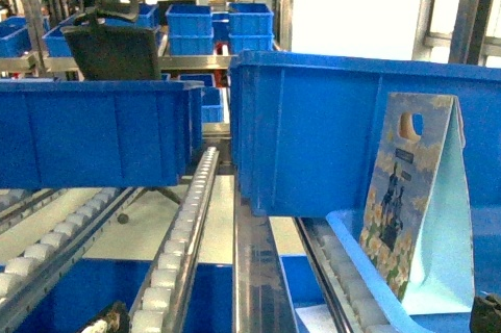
The lateral offset of the flower gift bag located at (417, 230) from the gripper fingertips is 91 millimeters to the right.
The approach depth from the fingertips to the flower gift bag located at (417, 230) is about 162 millimeters.
